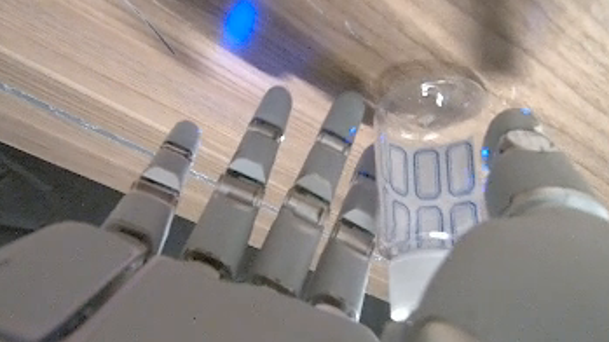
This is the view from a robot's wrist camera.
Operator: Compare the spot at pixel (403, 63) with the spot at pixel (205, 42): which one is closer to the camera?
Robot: spot at pixel (403, 63)
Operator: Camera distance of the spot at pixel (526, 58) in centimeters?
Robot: 13.9
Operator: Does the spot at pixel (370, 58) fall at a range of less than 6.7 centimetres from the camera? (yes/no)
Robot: No
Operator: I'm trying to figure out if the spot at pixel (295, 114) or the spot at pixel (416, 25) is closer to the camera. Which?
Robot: spot at pixel (416, 25)
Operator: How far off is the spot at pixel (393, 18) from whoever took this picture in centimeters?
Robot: 14.1
